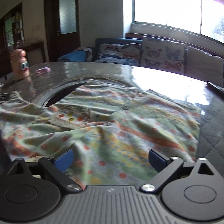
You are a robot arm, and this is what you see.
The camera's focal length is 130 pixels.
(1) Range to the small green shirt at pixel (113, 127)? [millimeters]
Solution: 222
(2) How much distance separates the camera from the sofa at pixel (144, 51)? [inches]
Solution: 61.5
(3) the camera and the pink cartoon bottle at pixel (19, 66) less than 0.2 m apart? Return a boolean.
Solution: false
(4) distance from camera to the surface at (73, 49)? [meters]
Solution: 2.270
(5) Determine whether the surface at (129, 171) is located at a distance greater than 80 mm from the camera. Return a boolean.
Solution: true
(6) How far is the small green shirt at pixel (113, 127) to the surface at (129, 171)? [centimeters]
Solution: 8.6
